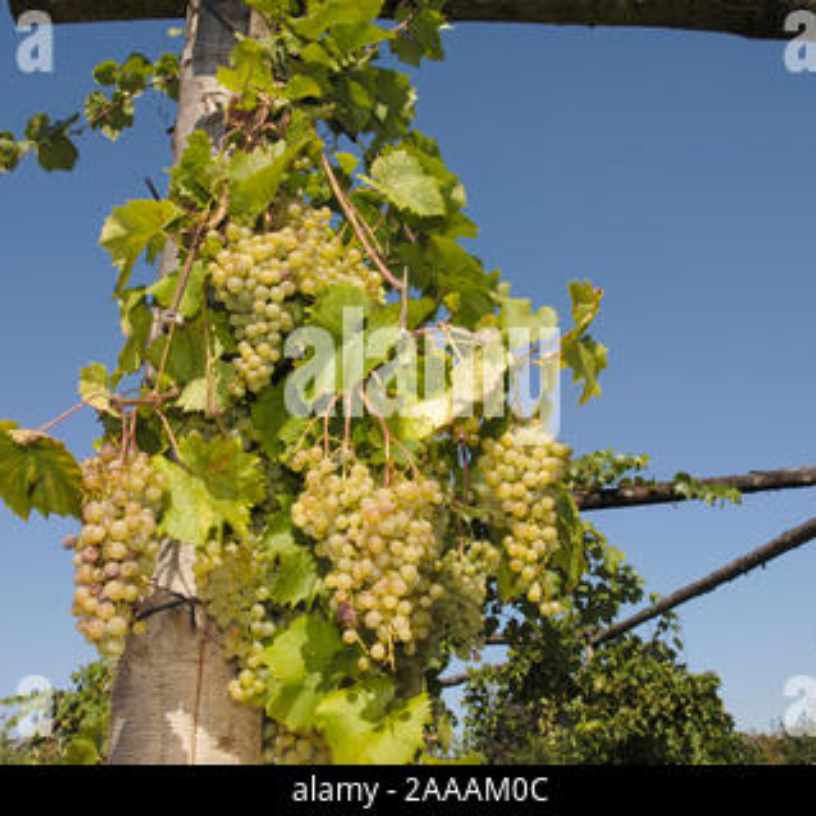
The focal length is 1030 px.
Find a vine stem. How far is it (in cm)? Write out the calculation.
Position in the image: (180, 292)
Edge pixels: (154, 390), (208, 205)
Apparent size = √((208 − 154)² + (390 − 205)²) = 193 px
Real size ≈ 22.9 cm
Depth = focal length × real size / apparent size = 1030 × 22.9 / 193 = 122.2 cm
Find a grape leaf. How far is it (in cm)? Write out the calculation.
Position in the image: (584, 344)
Edge pixels: (581, 282), (587, 397)
Apparent size = √((587 − 581)² + (397 − 282)²) = 115 px
Real size ≈ 13.5 cm
Depth = focal length × real size / apparent size = 1030 × 13.5 / 115 = 120.9 cm
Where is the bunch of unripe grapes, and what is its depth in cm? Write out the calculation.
Position in the image: (374, 551)
Edge pixels: (341, 456), (410, 653)
Apparent size = √((410 − 341)² + (653 − 456)²) = 209 px
Real size ≈ 21.0 cm
Depth = focal length × real size / apparent size = 1030 × 21.0 / 209 = 103.5 cm
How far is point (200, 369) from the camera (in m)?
1.258
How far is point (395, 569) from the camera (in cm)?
103.5
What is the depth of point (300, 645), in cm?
110.7
